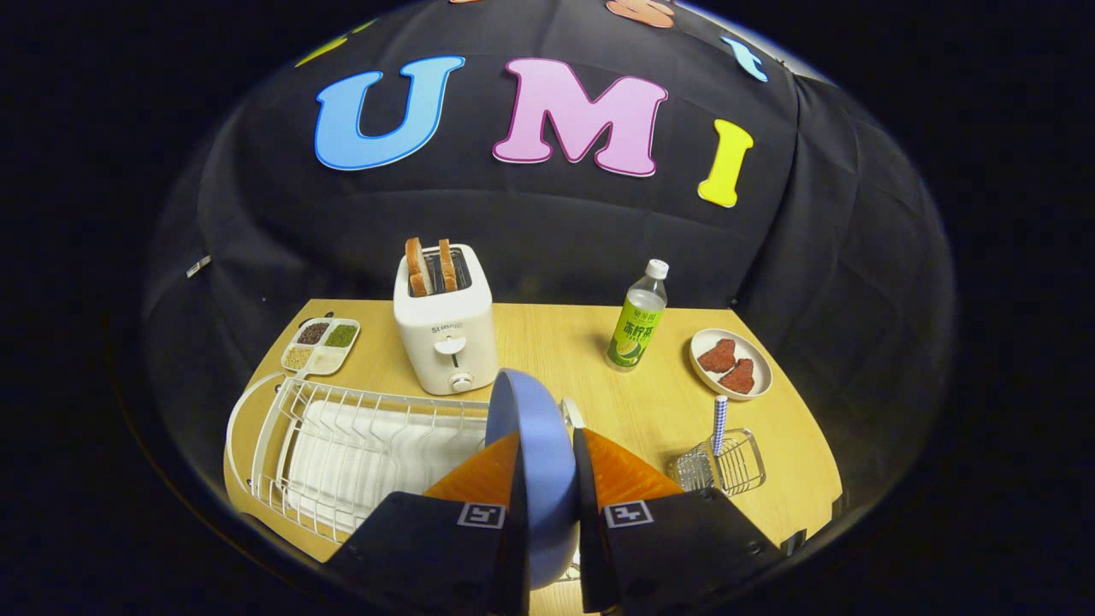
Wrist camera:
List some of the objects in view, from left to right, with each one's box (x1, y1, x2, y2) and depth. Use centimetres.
- white divided tray: [281, 317, 361, 377]; 35.8 cm
- white toaster: [394, 244, 500, 395]; 30.5 cm
- bread slice: [405, 237, 434, 297]; 31.7 cm
- bread slice: [439, 239, 458, 292]; 32.5 cm
- green drink bottle: [607, 259, 668, 372]; 37.3 cm
- metal wire basket: [667, 429, 766, 495]; 29.7 cm
- white bowl: [690, 329, 772, 401]; 52.2 cm
- colorful letter cutout: [697, 119, 754, 208]; 54.7 cm

